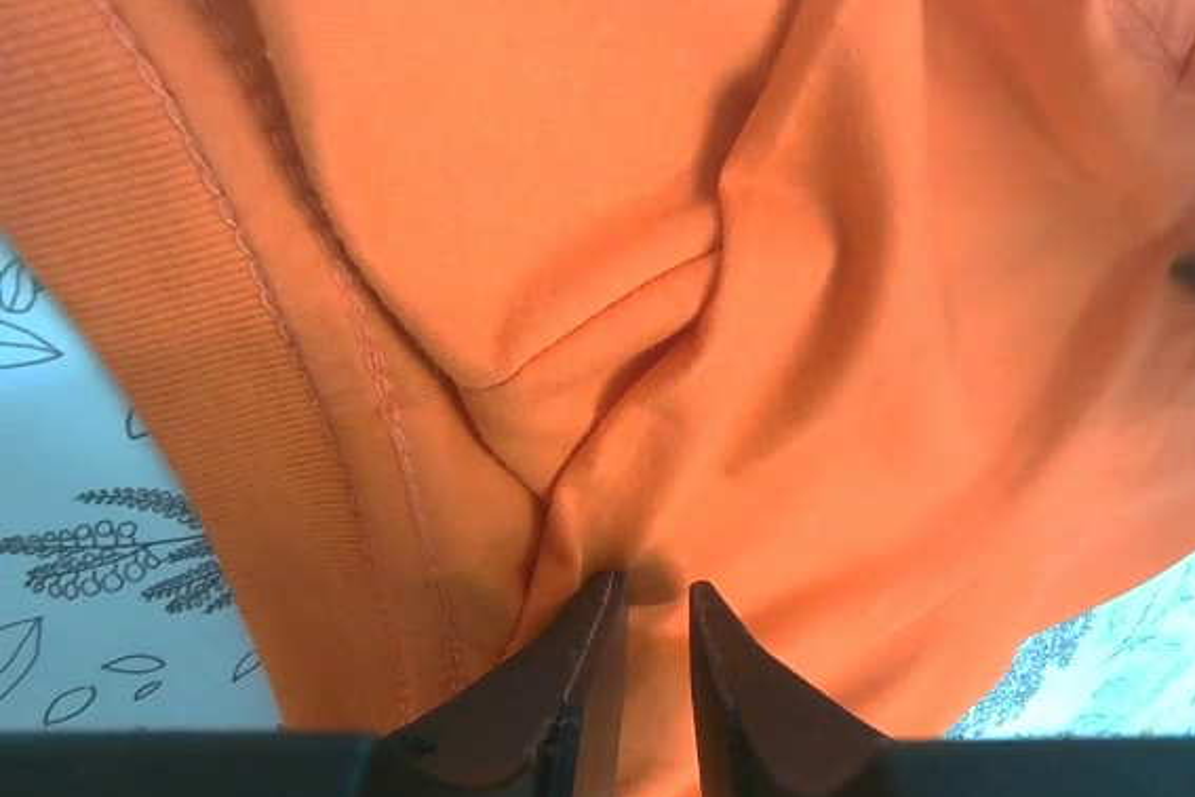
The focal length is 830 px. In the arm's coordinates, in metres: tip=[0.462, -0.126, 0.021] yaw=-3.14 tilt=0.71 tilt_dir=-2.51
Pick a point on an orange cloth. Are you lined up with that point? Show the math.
Orange cloth: at (490, 292)
Spot straight below the gripper: (650, 594)
Gap right in the picture ≈ -0.028 m
Gap up in the picture ≈ 0.059 m
Picture right, in the arm's axes = (cos(yaw), sin(yaw)) = (cos(-3.14), sin(-3.14)) = (-1.000, -0.002)
Picture up, in the arm's axes = (-sin(yaw), cos(yaw)) = (0.002, -1.000)
Move = gap right * picture right + gap up * picture up = -0.028 * (-1.000, -0.002) + 0.059 * (0.002, -1.000) = (0.028, -0.059) m
New position = tip + move = (0.462, -0.126) + (0.028, -0.059) = (0.490, -0.185) m
Length of the move = sqrt(0.028^2 + (-0.059)^2) = 0.065 m
Lined up (within 0.02 m)? 0.065 >= 0.02, so no
